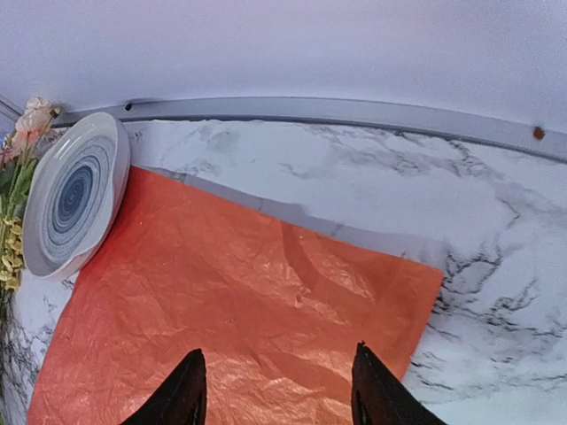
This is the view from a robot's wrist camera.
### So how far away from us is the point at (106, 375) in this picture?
About 18.2 cm.

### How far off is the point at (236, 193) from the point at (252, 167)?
Looks like 2.0 cm.

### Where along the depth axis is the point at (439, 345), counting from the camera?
Roughly 12.2 cm.

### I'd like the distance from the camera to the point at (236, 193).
Close to 19.8 cm.

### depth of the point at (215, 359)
Looks like 15.7 cm.

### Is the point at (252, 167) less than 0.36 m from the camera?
yes

